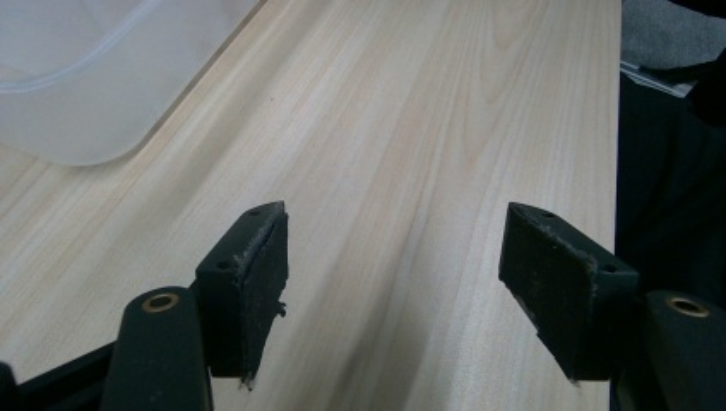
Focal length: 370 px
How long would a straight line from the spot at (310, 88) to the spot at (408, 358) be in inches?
Roughly 4.9 inches
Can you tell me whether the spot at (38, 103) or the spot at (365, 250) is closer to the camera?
The spot at (38, 103)
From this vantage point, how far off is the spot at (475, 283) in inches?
Roughly 5.5 inches
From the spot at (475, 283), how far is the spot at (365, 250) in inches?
Roughly 1.7 inches
